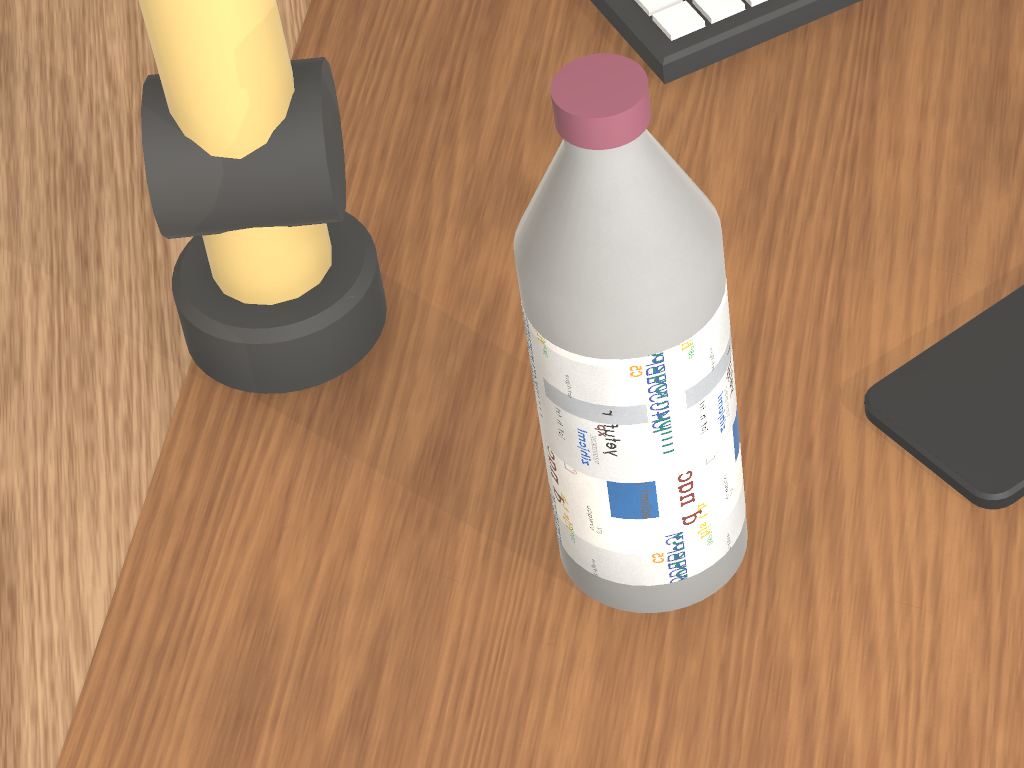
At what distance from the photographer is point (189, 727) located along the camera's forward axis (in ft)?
3.428

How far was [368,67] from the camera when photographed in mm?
1278

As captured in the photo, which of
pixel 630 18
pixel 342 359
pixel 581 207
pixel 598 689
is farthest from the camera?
pixel 630 18

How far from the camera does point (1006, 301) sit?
113.0 cm

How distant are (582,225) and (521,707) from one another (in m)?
0.185

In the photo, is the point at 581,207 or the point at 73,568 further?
the point at 73,568

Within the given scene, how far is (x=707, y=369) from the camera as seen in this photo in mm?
985

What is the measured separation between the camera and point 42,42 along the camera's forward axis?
4.313ft

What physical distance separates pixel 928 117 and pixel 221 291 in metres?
0.296

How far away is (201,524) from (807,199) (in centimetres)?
27.4

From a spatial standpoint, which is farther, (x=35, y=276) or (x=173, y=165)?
(x=35, y=276)

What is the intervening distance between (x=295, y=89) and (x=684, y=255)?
0.197 meters

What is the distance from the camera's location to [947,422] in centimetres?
109.2

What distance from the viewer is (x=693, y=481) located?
1014 mm

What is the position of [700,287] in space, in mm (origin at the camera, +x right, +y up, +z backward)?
(60, 31, -959)

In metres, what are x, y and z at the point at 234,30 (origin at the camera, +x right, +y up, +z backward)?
(-0.095, 0.121, -1.035)

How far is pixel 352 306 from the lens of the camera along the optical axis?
113.4 cm
